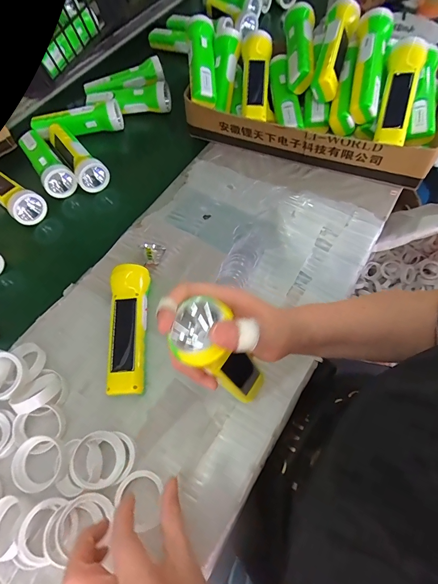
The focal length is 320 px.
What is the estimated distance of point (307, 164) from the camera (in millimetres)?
523

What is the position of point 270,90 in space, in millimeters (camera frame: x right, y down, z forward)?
(78, -305, 490)

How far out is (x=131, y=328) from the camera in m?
0.393

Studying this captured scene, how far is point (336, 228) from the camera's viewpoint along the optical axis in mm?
475

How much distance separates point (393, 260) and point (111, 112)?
79.1 cm

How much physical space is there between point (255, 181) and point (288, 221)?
0.089 m

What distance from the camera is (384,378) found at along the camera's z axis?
0.836 feet

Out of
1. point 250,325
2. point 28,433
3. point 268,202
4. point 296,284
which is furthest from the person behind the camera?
point 268,202

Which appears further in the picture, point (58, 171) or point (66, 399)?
point (58, 171)

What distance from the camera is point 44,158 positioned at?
509mm

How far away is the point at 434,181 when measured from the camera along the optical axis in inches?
40.70

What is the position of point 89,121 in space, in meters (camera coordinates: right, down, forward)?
(-0.218, -0.286, 0.544)

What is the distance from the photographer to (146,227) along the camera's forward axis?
1.601ft

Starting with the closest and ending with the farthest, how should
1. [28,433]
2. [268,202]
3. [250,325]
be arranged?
[250,325] < [28,433] < [268,202]

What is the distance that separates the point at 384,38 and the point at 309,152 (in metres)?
0.152

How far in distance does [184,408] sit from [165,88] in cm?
53.1

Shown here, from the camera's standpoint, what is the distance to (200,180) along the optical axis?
52.4 cm

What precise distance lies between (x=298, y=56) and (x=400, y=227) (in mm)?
398

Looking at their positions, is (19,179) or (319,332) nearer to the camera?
(319,332)

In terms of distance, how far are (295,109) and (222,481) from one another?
1.647 feet

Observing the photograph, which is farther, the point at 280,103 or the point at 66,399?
the point at 280,103

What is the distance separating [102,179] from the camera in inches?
20.25

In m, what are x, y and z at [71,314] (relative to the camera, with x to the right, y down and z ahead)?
(-0.200, 0.030, 0.439)
